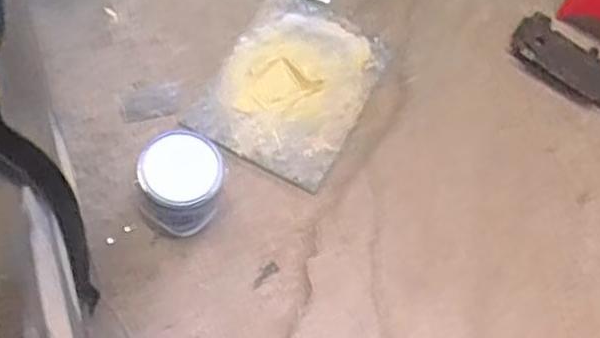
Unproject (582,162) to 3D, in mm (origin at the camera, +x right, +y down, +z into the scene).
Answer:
(604, -14, 1553)

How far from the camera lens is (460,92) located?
64.35 inches

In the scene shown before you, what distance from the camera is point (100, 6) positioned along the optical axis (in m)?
1.65

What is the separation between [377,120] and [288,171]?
23.5 centimetres

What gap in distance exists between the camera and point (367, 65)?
167.0 centimetres

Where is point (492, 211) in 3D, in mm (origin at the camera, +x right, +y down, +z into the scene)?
(400, 88, 1503)

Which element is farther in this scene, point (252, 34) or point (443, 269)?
point (252, 34)

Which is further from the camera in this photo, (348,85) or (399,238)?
(348,85)

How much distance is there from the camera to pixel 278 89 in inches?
63.06

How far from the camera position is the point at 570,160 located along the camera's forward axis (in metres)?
1.56

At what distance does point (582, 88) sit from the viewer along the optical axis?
171.2cm

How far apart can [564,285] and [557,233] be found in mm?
109

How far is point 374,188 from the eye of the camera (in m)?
1.49

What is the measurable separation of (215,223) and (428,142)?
50.0 cm

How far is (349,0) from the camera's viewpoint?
1737mm

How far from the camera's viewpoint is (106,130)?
1.51 metres

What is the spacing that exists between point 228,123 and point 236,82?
0.342 ft

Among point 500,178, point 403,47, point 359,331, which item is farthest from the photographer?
point 403,47

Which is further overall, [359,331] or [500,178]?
[500,178]

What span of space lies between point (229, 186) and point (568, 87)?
808mm

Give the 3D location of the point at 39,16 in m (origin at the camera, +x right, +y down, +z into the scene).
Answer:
(-0.586, -0.343, 1.582)

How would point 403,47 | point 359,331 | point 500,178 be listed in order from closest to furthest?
point 359,331 < point 500,178 < point 403,47

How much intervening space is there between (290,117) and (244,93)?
11.8 cm
